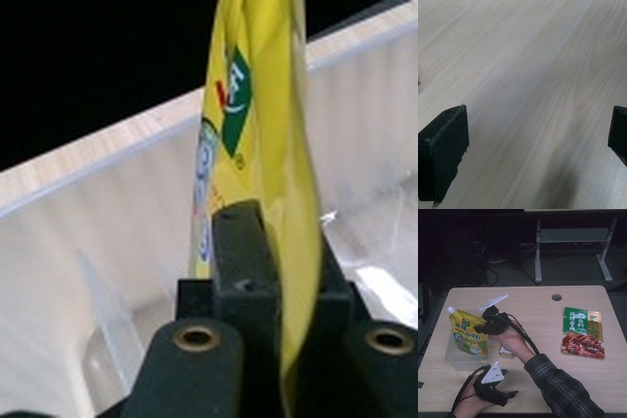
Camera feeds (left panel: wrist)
the spot at <382, 126>/the spot at <181, 142> closer to camera:
spot at <181, 142>
range offset the spot at <351, 98> behind the spot at <189, 400> (millimeters):
197
sensor-to-spot at <173, 364> distance (millimeters):
66
